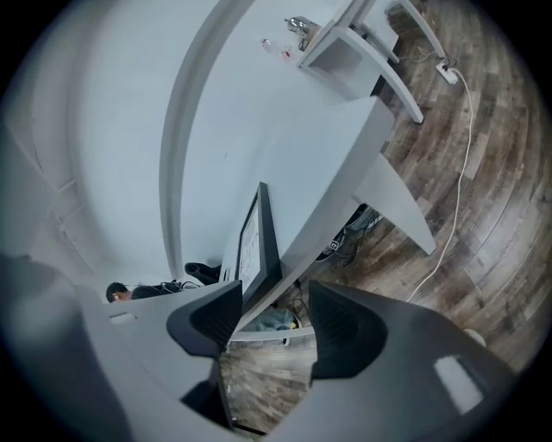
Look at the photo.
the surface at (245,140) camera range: 0.93 m
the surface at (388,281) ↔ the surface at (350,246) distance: 0.34 m
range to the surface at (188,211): 1.25 m
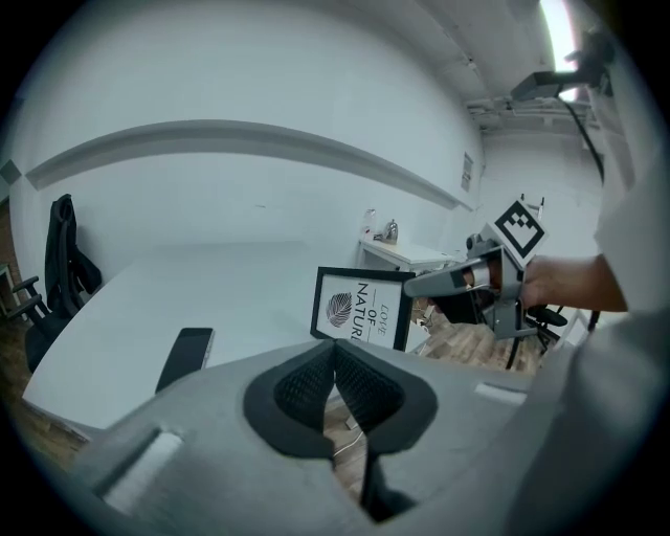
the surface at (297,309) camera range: 0.41 m
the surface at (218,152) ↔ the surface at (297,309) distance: 1.09 m
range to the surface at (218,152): 0.72 m
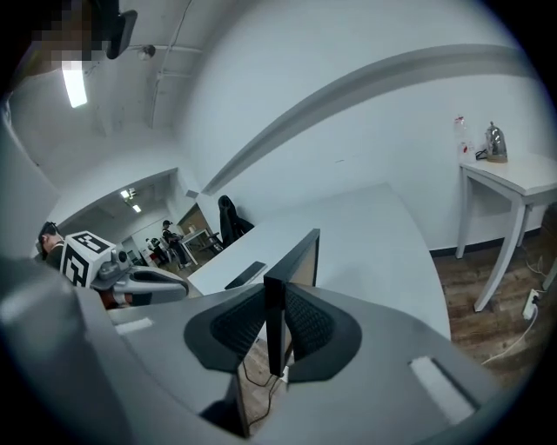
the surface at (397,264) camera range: 0.23 m
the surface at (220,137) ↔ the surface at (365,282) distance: 1.77 m
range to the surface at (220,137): 1.31 m
